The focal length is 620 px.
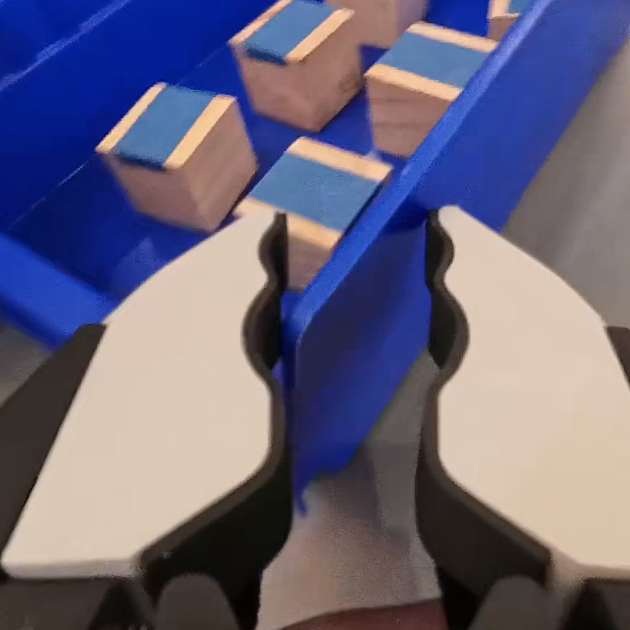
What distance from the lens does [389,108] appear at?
0.240 m

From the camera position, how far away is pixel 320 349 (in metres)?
0.128

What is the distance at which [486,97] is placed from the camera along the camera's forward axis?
0.448 feet

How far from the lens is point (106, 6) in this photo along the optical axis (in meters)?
0.269

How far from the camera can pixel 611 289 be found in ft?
0.689

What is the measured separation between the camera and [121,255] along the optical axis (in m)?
0.258

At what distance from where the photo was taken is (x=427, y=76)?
0.226 metres

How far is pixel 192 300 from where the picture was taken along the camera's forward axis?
0.326 feet
